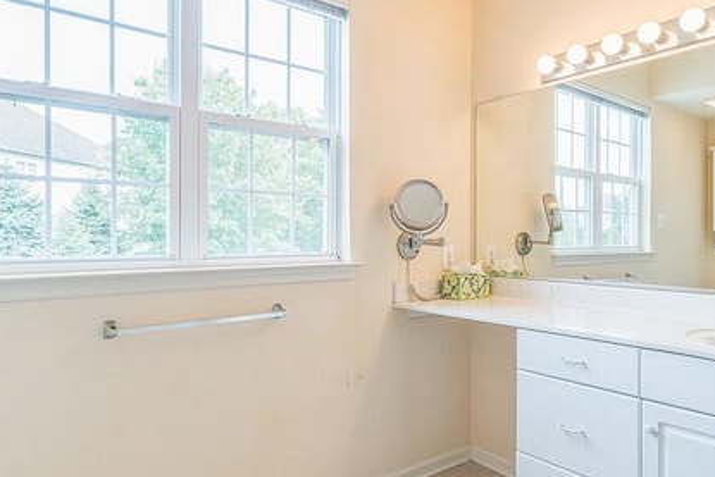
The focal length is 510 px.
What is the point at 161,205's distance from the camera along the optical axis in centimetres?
182

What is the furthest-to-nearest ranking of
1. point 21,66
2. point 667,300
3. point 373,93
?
point 373,93, point 667,300, point 21,66

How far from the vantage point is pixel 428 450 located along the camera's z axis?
2525mm

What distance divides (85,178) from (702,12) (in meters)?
2.22

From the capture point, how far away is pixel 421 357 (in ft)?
8.20

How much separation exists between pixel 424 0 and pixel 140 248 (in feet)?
5.78

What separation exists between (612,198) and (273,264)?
1.47 metres

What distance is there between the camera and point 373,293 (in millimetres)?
2317

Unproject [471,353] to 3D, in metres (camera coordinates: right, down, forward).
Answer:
(0.61, 0.62, 2.71)

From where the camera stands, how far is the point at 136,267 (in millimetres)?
1759

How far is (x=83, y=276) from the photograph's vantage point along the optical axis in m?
1.61

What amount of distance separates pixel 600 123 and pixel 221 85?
5.27 feet

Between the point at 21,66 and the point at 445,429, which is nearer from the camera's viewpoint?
the point at 21,66

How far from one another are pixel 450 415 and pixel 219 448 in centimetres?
124

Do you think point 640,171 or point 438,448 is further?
point 438,448

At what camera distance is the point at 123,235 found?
1757mm

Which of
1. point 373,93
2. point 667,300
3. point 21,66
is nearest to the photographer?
point 21,66

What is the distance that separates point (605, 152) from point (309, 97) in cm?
131

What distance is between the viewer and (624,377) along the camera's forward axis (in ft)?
4.94

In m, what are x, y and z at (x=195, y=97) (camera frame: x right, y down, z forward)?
(-0.58, -0.51, 1.87)

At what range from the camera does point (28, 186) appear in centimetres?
159

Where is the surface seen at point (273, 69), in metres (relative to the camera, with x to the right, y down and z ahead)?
(-0.34, -0.68, 2.09)

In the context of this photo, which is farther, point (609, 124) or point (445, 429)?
point (445, 429)
